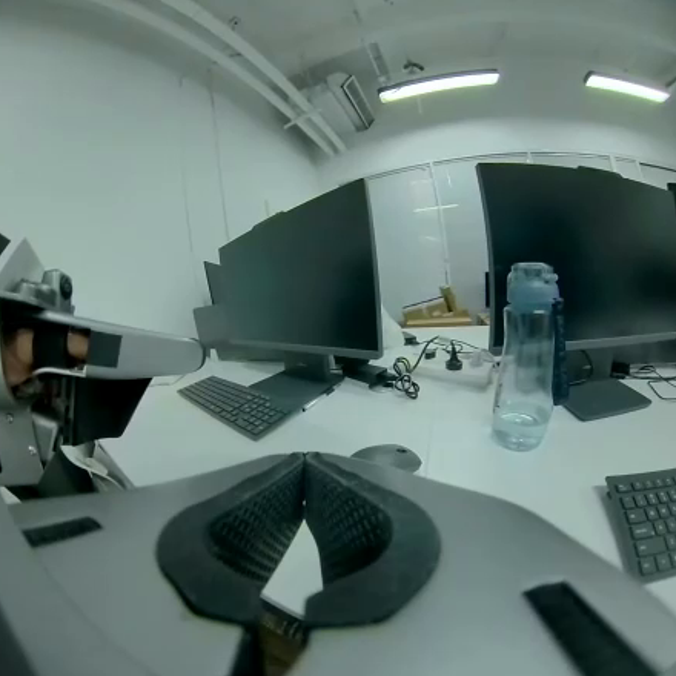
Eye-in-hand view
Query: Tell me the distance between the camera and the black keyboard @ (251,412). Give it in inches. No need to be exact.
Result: 19
